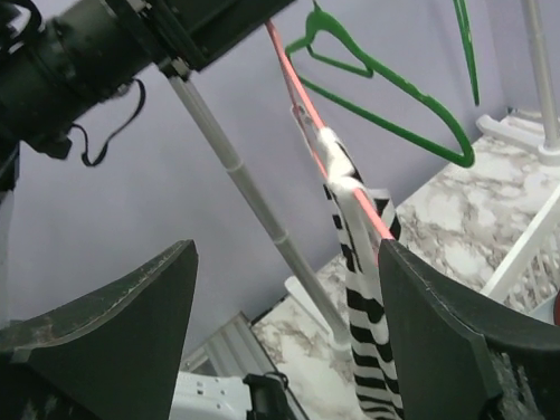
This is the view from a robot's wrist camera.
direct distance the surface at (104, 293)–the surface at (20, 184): 61.0cm.
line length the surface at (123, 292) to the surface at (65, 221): 62.7cm.
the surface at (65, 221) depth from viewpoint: 66.1cm.
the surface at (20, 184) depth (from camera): 61.9cm.
